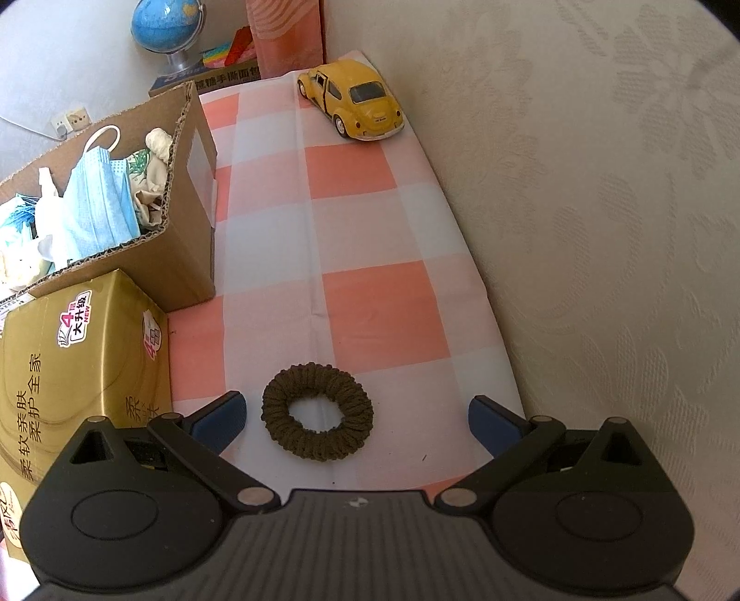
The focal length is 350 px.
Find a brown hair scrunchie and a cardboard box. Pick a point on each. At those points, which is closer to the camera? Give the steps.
Brown hair scrunchie: at (296, 383), depth: about 14.6 cm
Cardboard box: at (206, 80), depth: about 67.9 cm
Depths: 14.6 < 67.9
Answer: brown hair scrunchie
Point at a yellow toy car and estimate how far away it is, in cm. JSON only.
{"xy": [350, 92], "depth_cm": 20.7}
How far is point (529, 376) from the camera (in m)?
0.153
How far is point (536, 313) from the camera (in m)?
0.141
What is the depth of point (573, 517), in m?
0.046
